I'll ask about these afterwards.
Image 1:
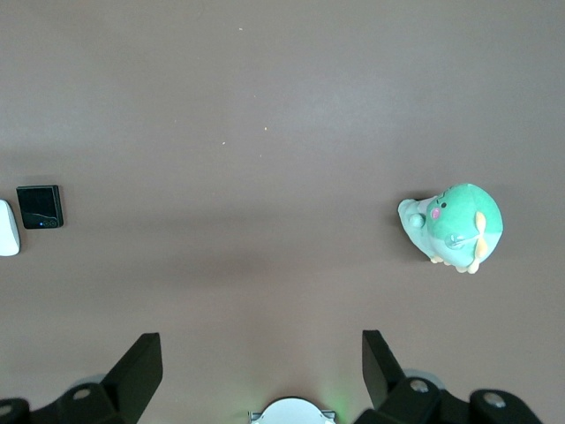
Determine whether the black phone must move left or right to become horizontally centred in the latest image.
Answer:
Right
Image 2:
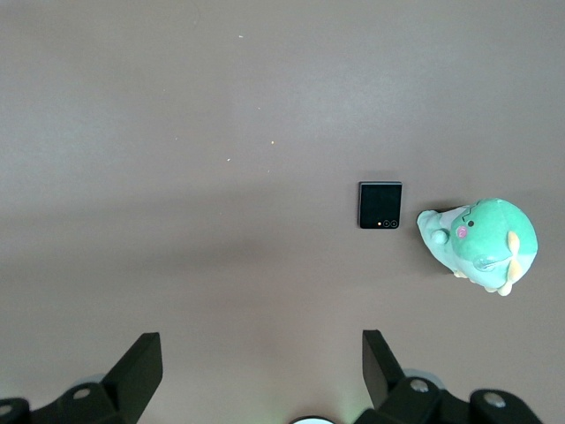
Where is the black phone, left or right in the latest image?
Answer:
Right
